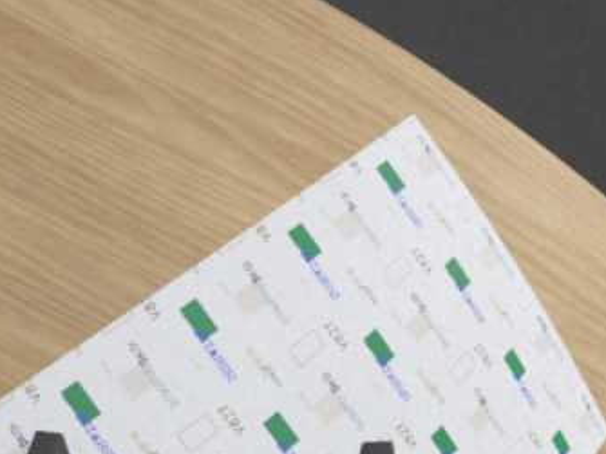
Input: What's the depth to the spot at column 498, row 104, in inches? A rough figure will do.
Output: 59 in
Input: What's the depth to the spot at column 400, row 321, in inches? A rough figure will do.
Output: 10 in
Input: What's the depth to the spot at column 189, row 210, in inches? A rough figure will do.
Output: 9 in
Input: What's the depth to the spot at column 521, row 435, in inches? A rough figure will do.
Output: 10 in
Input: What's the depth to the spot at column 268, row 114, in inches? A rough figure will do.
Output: 10 in
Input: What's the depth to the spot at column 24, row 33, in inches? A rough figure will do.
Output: 8 in
